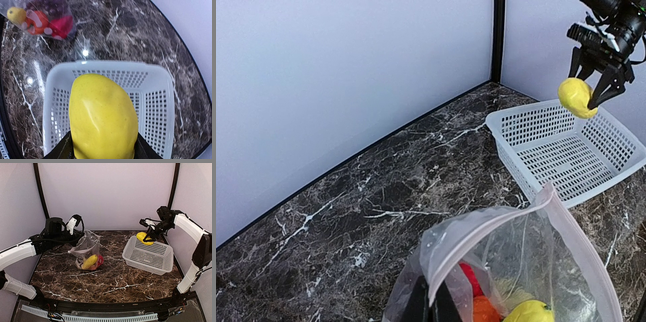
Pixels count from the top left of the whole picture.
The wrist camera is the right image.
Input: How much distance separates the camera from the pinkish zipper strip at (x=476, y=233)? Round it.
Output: I'd say 7 cm.
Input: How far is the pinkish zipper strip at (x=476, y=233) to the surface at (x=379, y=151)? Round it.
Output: About 53 cm.
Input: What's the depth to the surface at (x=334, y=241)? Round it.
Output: The camera is 41 cm from the surface at (x=334, y=241).
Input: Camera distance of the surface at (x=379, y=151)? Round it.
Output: Maybe 58 cm.
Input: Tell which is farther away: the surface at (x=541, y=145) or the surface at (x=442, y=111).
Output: I think the surface at (x=442, y=111).
